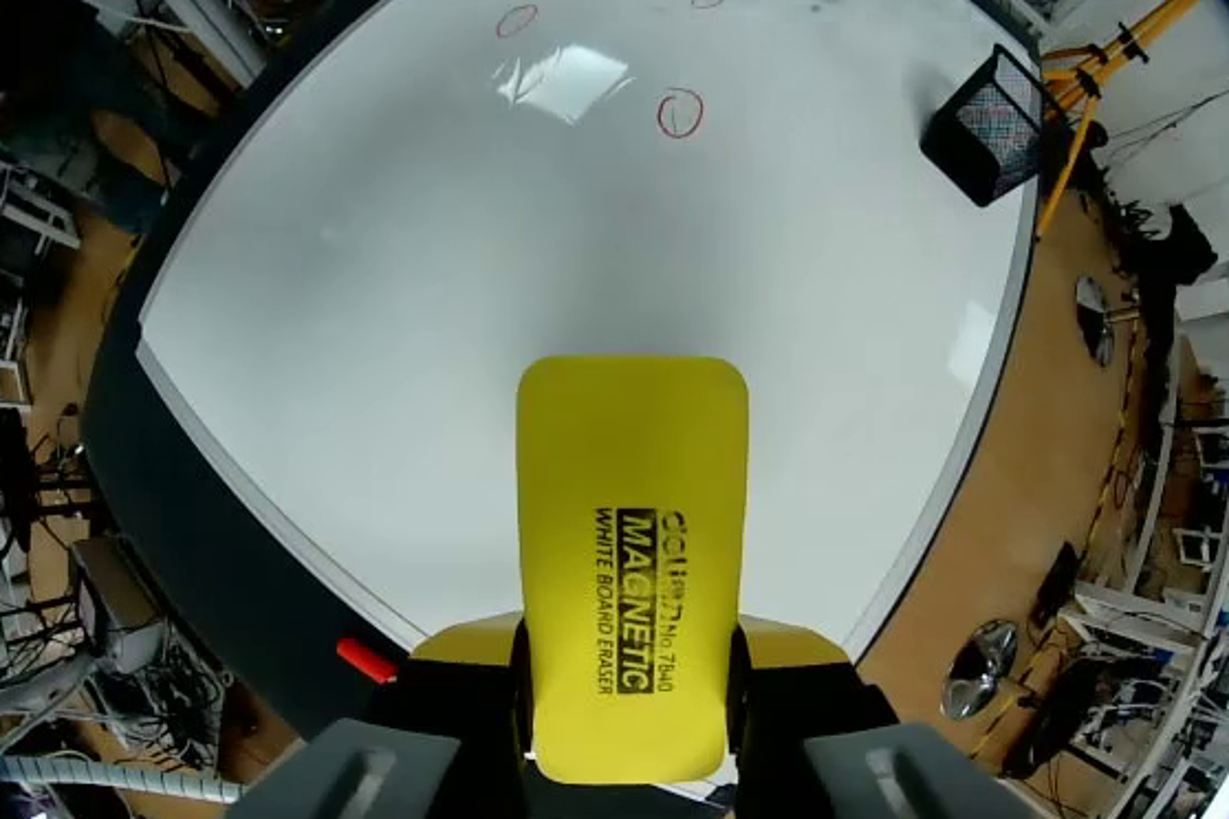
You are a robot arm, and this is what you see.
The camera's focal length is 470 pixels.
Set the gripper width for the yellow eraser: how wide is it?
47 mm.
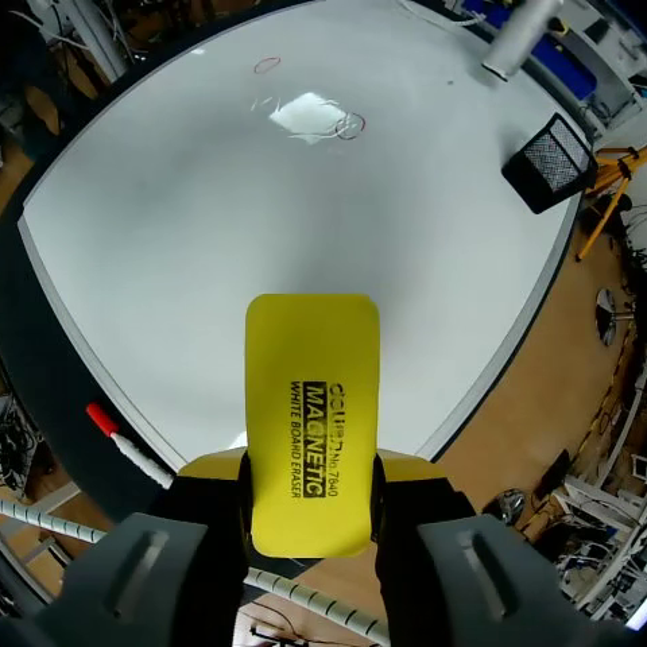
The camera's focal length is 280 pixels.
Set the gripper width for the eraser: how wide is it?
46 mm.
